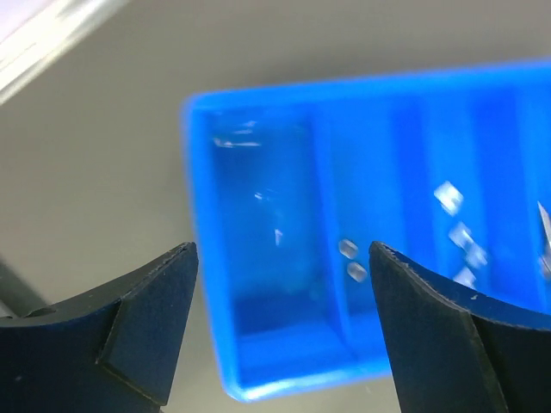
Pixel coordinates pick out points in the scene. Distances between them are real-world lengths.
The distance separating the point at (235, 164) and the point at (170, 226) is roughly 7.7 centimeters.
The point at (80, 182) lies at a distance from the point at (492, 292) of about 38.7 centimeters.
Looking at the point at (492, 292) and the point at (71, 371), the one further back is the point at (492, 292).
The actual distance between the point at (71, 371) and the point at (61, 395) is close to 0.6 centimeters.
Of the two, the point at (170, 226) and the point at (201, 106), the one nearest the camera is the point at (201, 106).
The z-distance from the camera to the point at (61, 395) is 6.4 centimeters.
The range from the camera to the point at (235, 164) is 29.0 centimeters.
